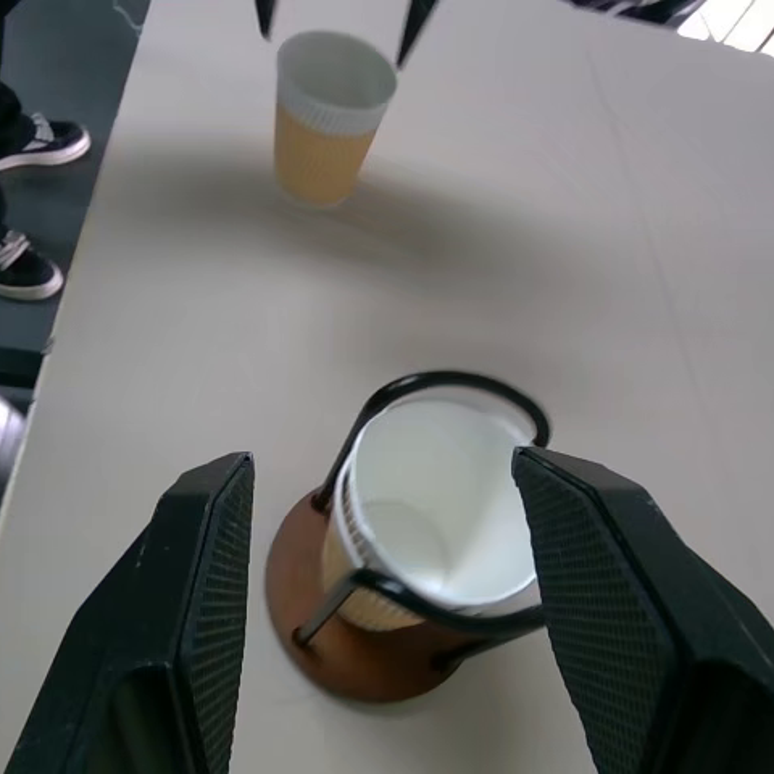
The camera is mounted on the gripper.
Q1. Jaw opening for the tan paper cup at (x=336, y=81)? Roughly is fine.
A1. ~6 cm.

